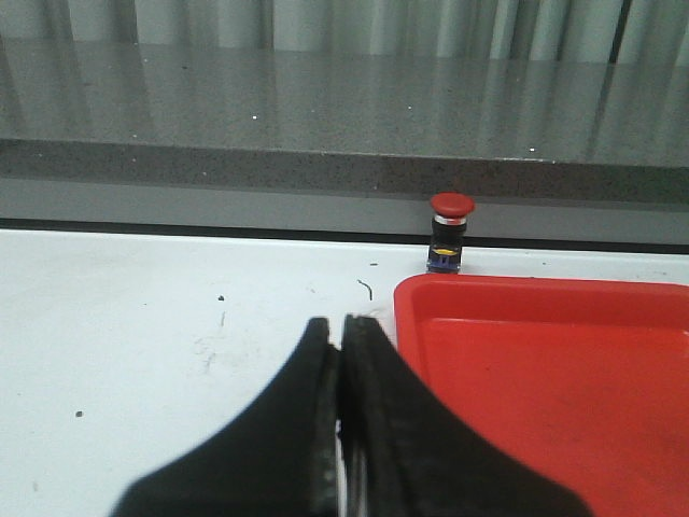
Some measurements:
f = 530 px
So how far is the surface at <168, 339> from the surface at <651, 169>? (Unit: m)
0.457
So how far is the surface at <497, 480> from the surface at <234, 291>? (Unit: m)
0.412
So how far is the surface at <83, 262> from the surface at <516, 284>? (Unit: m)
0.387
